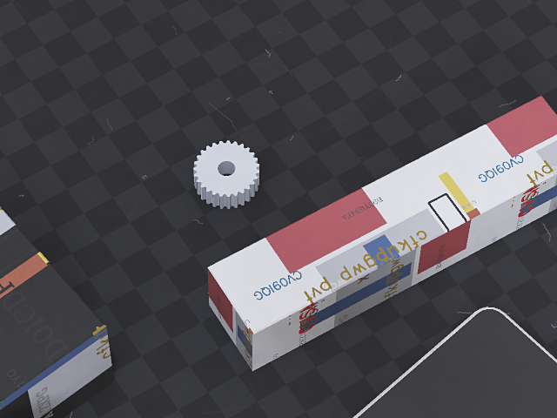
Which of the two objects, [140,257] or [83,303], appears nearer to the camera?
[83,303]

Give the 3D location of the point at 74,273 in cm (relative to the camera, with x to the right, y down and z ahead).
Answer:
(-10.6, 3.3, 104.0)

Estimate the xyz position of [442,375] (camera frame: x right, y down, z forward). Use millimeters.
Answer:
(82, 83, 1002)

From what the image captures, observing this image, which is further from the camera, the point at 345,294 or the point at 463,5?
the point at 463,5

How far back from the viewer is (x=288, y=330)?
996mm

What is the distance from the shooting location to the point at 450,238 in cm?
101.5

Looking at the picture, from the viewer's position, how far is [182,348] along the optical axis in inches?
40.07

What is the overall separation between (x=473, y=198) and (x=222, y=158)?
137 millimetres

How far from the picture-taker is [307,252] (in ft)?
3.279

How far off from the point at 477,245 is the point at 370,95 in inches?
4.40

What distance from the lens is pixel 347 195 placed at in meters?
1.017

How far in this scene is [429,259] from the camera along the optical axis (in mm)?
1022

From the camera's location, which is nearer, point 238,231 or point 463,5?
point 238,231

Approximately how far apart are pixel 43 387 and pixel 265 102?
0.225 meters

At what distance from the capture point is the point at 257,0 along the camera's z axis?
1.130m

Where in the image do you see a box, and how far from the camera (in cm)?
(387, 235), 100.5 cm

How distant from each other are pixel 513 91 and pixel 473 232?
110 millimetres

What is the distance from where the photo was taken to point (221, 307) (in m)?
1.008
